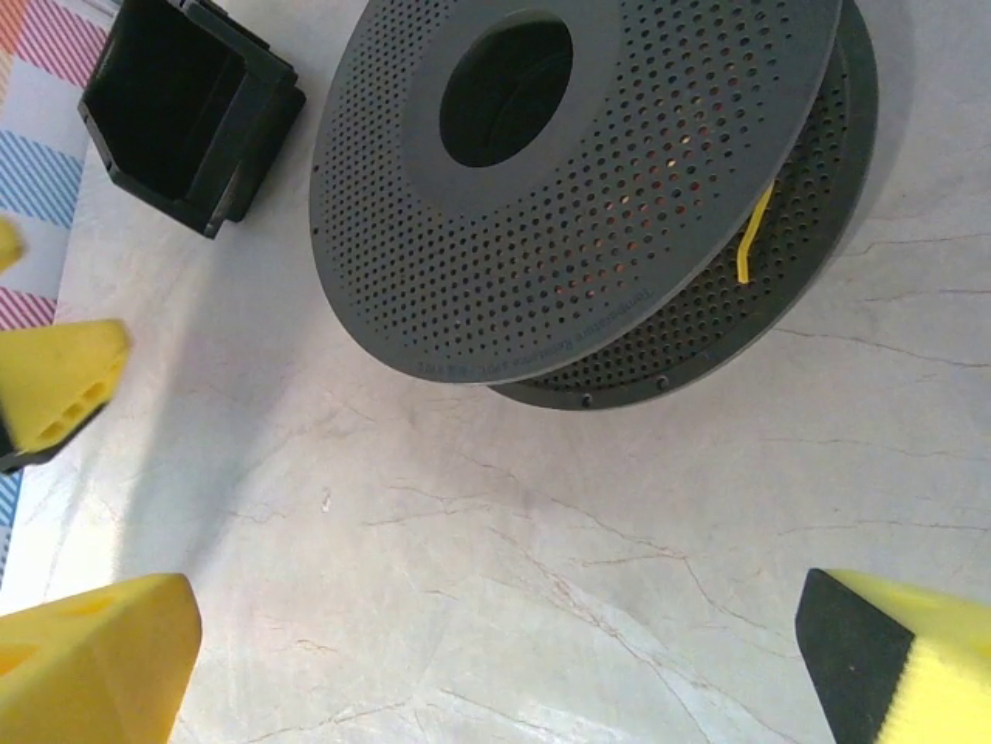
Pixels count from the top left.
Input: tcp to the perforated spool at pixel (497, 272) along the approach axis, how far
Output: around 113 millimeters
